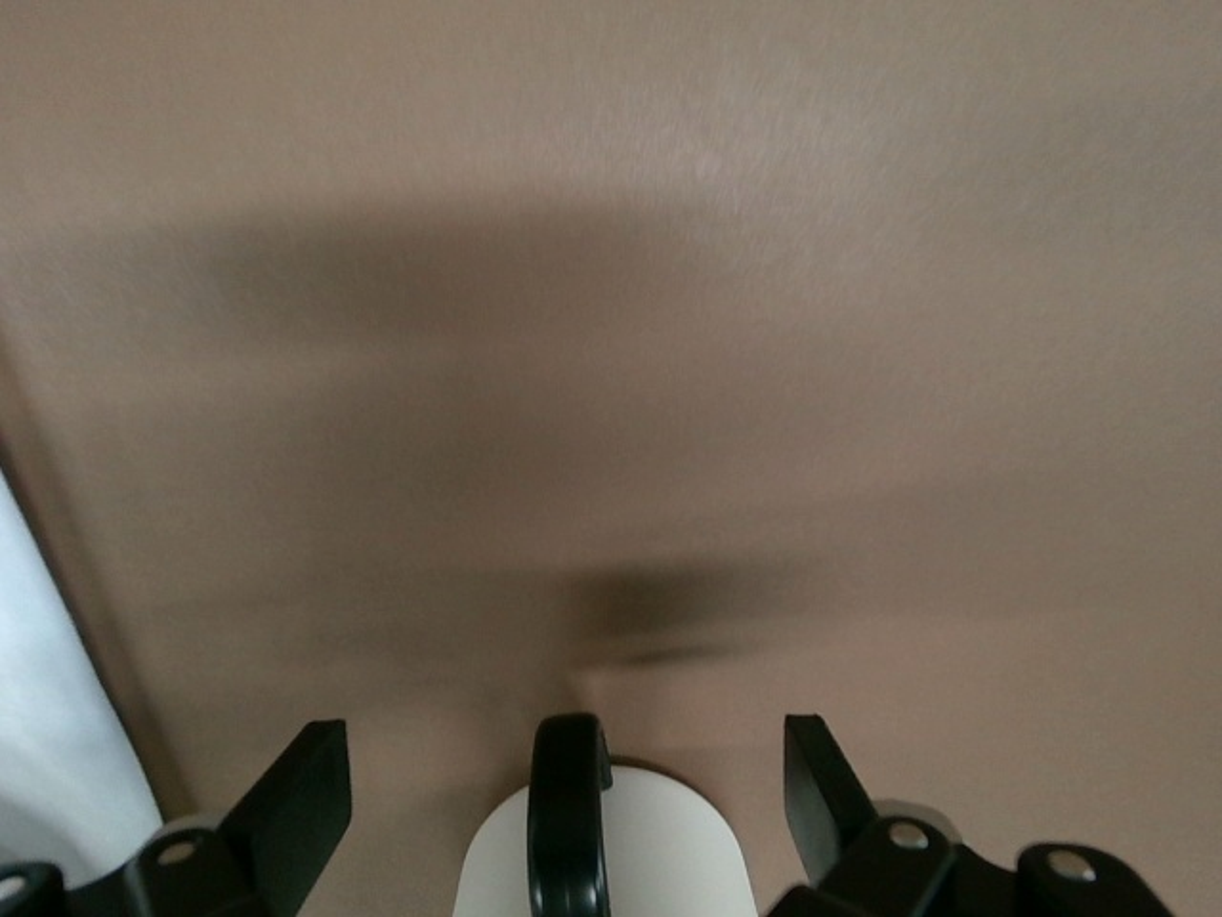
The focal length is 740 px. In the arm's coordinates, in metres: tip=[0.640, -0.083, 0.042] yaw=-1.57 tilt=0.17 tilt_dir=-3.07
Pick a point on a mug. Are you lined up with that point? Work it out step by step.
Mug: at (648, 860)
Going straight down, the gripper lands at: (573, 626)
Error right in the image ≈ 0.019 m
Error up in the image ≈ -0.049 m
Image right, in the arm's axes = (cos(yaw), sin(yaw)) = (cos(-1.57), sin(-1.57)) = (0.001, -1.000)
Image up, in the arm's axes = (-sin(yaw), cos(yaw)) = (1.000, 0.001)
Move = error right * image right + error up * image up = 0.019 * (0.001, -1.000) + (-0.049) * (1.000, 0.001) = (-0.049, -0.019) m
New position = tip + move = (0.640, -0.083) + (-0.049, -0.019) = (0.591, -0.102) m
Distance to move = sqrt((-0.049)^2 + (-0.019)^2) = 0.053 m
Lined up (within 0.02 m)? 0.053 >= 0.02, so no
